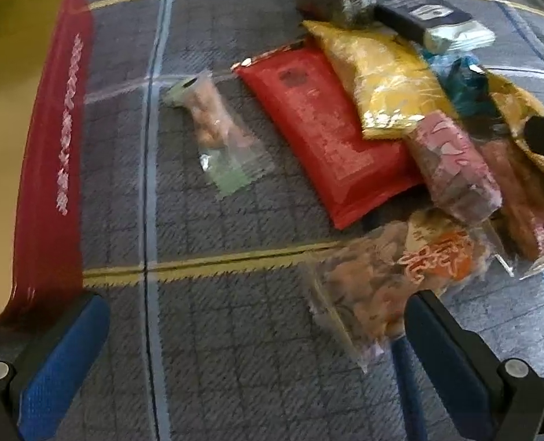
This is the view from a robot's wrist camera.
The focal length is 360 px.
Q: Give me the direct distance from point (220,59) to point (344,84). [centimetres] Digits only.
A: 7.7
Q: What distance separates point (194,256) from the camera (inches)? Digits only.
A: 6.0
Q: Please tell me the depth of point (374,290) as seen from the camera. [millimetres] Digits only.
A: 132
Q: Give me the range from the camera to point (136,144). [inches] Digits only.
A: 6.8
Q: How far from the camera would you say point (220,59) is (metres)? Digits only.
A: 0.196
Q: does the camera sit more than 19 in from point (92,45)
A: No
